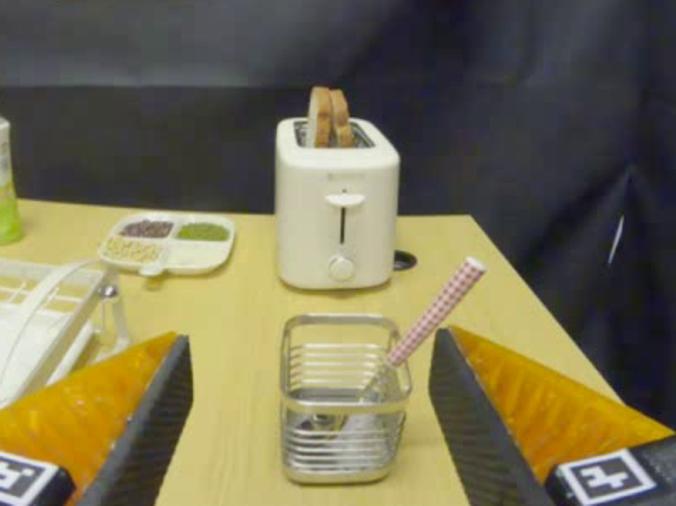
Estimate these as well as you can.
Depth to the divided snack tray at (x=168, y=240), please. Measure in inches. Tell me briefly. Its depth is about 25.8 in.
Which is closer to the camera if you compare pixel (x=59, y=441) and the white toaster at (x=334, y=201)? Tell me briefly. Pixel (x=59, y=441) is in front.
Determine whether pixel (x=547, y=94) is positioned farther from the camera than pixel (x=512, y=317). yes
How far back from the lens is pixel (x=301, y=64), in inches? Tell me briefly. 30.6 in or so.
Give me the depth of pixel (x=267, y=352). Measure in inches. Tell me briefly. 18.7 in.
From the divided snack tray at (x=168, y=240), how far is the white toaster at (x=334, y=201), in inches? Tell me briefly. Roughly 10.0 in in a straight line.
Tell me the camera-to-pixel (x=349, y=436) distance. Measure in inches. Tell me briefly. It's about 12.4 in away.
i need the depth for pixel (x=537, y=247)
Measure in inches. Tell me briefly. Looks like 38.6 in.
